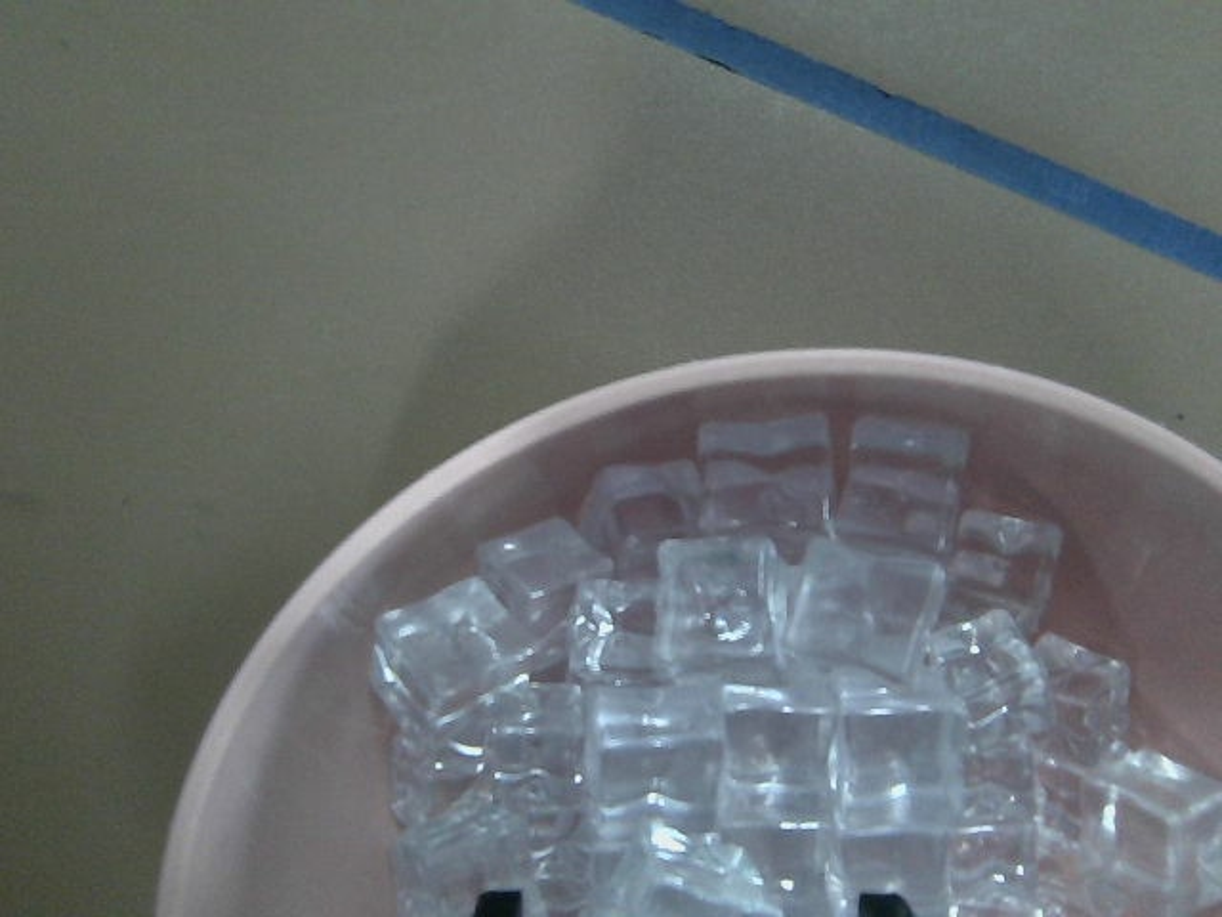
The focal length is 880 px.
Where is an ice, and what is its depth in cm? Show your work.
Position in the image: (867, 606)
Edges: (796, 600), (931, 624)
Apparent size = √((931 - 796)² + (624 - 600)²) = 137 px
Real size ≈ 2.6 cm
Distance from the camera = focal length · real size / apparent size = 880 · 2.6 / 137 = 16.7 cm
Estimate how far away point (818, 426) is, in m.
0.163
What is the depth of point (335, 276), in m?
0.219
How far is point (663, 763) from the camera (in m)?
0.168
